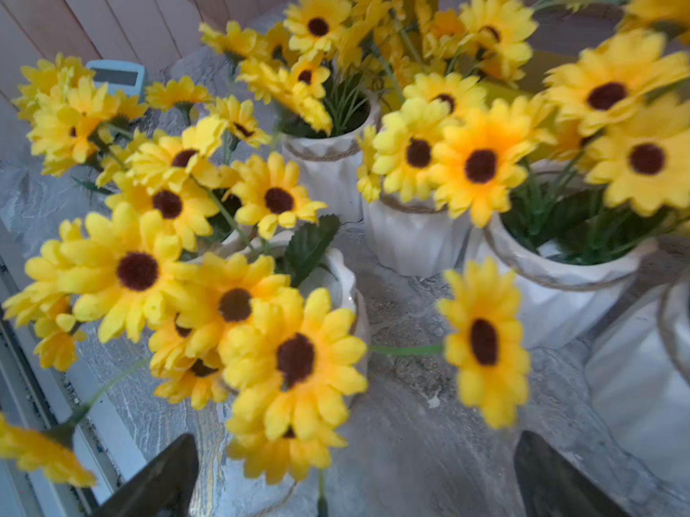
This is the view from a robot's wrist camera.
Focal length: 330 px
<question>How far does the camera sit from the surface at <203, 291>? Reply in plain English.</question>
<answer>The surface at <203, 291> sits about 10.7 centimeters away.</answer>
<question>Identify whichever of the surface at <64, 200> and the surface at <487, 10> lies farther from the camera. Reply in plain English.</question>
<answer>It's the surface at <64, 200>.</answer>
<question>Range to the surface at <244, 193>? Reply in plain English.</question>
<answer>That's 11.9 centimeters.</answer>
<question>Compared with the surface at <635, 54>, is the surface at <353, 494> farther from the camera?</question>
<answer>yes</answer>
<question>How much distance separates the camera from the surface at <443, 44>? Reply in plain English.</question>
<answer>Estimated at 17.7 centimeters.</answer>
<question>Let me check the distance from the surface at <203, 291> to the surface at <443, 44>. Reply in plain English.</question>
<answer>It comes to 16.9 centimeters.</answer>
